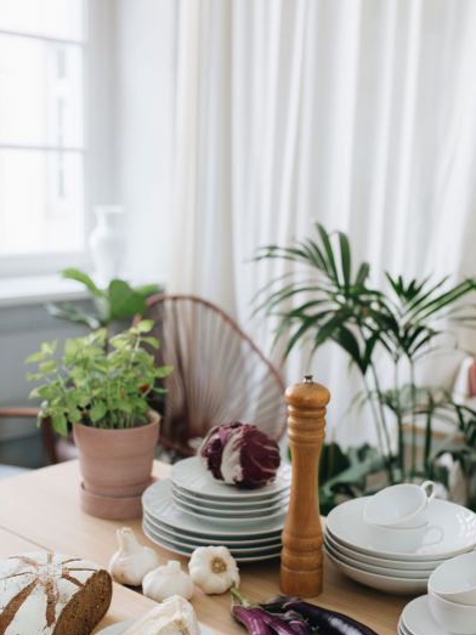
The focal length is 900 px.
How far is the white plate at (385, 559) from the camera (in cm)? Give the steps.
Endpoints: (324, 543), (434, 569)
Actual size ≈ 15.8 cm
Apparent size = √((434 − 324)² + (569 − 543)²) = 113 px
Distance = focal length × actual size ÷ apparent size = 900 × 15.8 ÷ 113 = 125.8 cm
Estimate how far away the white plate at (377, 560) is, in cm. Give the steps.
Endpoints: (325, 548), (430, 574)
Actual size ≈ 15.1 cm
Apparent size = √((430 − 325)² + (574 − 548)²) = 108 px
Distance = focal length × actual size ÷ apparent size = 900 × 15.1 ÷ 108 = 125.8 cm
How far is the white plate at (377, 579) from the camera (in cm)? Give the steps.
Endpoints: (331, 562), (426, 586)
Actual size ≈ 13.8 cm
Apparent size = √((426 − 331)² + (586 − 562)²) = 98 px
Distance = focal length × actual size ÷ apparent size = 900 × 13.8 ÷ 98 = 126.7 cm
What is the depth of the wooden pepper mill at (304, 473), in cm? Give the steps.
Endpoints: (308, 376), (301, 597)
Actual size ≈ 30.5 cm
Apparent size = √((308 − 301)² + (597 − 376)²) = 221 px
Distance = focal length × actual size ÷ apparent size = 900 × 30.5 ÷ 221 = 124.2 cm
